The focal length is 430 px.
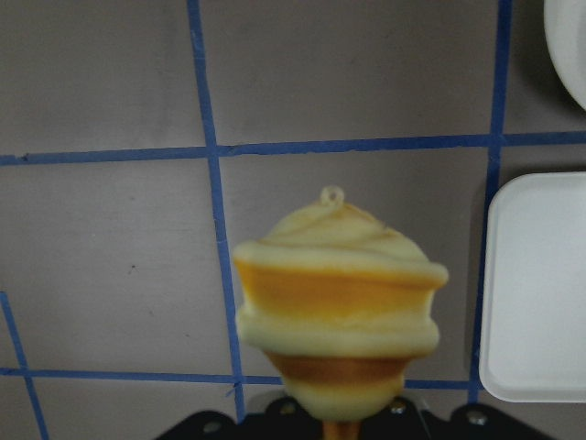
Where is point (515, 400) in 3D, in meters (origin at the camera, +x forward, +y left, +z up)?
(0.407, -0.211, -0.173)

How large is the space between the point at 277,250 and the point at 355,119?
10.80 inches

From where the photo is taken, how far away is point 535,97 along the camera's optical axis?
13.16 inches

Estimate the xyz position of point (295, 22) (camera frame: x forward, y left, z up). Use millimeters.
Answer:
(336, 0, 156)

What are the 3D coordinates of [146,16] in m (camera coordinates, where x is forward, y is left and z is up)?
(0.347, 0.121, 0.166)

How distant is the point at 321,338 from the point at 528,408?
0.430m

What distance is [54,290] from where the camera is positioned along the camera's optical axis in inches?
17.28

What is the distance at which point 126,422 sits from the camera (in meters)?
0.485

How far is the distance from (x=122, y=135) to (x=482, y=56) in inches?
12.11

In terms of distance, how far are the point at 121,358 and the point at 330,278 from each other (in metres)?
0.433

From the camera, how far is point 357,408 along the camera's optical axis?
0.362ft

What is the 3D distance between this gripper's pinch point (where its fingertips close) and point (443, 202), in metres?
0.249

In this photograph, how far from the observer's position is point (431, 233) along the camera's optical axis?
0.378 metres

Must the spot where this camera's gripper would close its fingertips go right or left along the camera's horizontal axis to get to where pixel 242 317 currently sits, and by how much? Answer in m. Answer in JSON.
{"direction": "left", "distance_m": 0.025}

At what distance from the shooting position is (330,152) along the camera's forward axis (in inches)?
14.37

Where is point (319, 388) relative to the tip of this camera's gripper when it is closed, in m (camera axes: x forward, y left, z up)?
(-0.059, 0.006, 0.018)

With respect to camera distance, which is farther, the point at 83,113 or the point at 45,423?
the point at 45,423

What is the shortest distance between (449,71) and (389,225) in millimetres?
135

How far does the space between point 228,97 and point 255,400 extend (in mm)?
311

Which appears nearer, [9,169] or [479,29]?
[479,29]

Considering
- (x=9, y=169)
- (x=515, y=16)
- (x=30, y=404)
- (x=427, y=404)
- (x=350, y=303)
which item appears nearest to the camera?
(x=350, y=303)

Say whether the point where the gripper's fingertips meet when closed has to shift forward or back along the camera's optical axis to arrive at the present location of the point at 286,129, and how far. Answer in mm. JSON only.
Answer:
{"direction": "forward", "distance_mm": 203}

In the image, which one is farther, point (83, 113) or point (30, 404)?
point (30, 404)

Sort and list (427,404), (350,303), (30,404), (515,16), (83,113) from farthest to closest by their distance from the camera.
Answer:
(30,404), (427,404), (83,113), (515,16), (350,303)

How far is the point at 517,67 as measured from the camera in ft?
1.080

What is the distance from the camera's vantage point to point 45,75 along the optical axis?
371mm

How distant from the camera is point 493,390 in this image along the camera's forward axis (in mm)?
407
